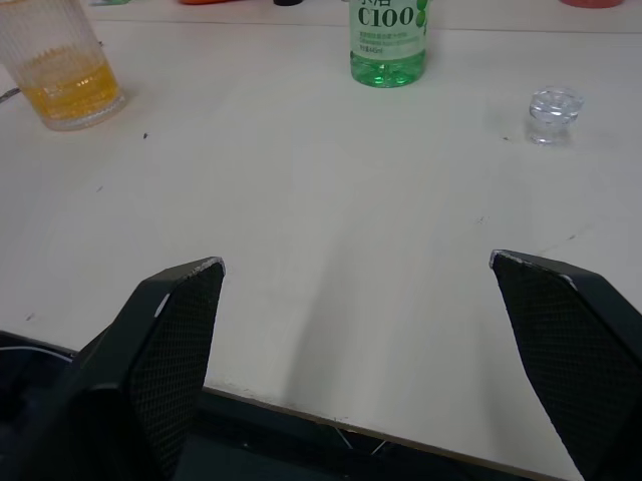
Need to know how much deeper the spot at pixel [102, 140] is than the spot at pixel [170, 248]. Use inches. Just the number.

3.5

